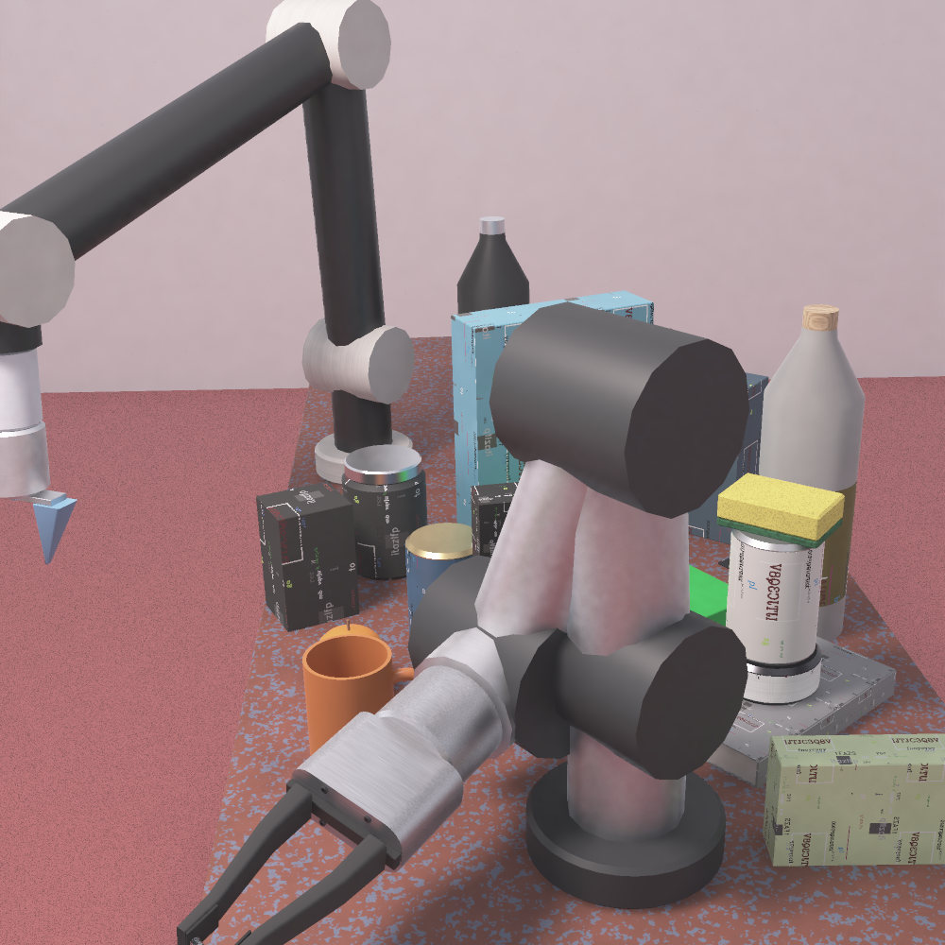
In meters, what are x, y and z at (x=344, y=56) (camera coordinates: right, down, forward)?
(-0.137, -0.444, 1.361)

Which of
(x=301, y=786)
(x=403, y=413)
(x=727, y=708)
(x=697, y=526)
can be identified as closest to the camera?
(x=301, y=786)

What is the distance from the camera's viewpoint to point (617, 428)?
2.365 ft

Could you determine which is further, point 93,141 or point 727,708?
point 93,141

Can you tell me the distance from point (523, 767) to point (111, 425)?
2.991 m

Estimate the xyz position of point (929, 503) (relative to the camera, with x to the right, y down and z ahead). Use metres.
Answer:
(1.118, 0.075, 3.119)

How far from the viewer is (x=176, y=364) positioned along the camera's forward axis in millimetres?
4036

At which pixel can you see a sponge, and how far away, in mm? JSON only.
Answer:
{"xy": [781, 510], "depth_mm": 998}

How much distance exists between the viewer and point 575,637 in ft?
2.758

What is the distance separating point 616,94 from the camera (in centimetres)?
370.9

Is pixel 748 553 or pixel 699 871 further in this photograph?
pixel 748 553

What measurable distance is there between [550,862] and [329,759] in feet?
0.629

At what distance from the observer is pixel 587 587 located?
0.812 metres

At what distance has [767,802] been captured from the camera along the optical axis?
91.9cm

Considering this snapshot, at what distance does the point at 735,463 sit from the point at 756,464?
5.2 cm

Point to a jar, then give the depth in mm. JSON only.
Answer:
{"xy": [385, 506], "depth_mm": 1295}

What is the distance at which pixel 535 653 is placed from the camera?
0.838 meters

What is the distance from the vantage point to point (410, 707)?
818 millimetres

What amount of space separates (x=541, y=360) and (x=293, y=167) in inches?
125.74
